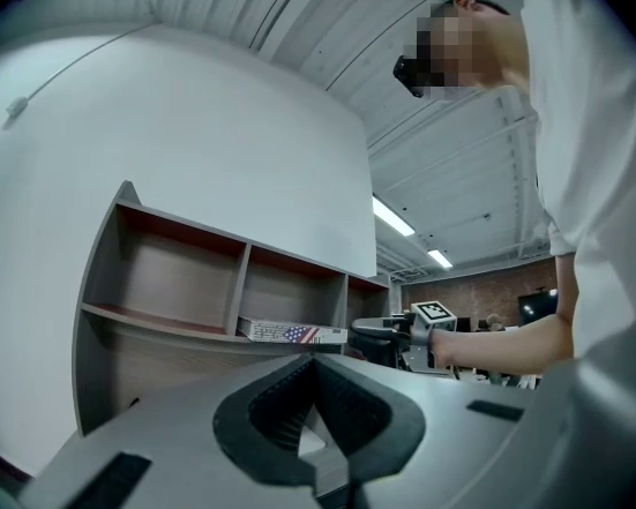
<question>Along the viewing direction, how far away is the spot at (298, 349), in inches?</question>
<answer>Maybe 19.5 inches.</answer>
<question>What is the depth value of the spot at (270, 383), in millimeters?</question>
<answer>64 millimeters, roughly.</answer>
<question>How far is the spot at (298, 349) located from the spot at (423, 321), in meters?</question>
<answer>Roughly 0.377 meters in a straight line.</answer>
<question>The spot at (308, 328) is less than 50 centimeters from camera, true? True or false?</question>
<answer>true</answer>
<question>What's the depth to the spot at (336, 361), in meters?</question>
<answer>The depth is 0.087 meters.</answer>
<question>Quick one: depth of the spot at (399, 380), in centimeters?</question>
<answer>6.2 centimeters from the camera.</answer>
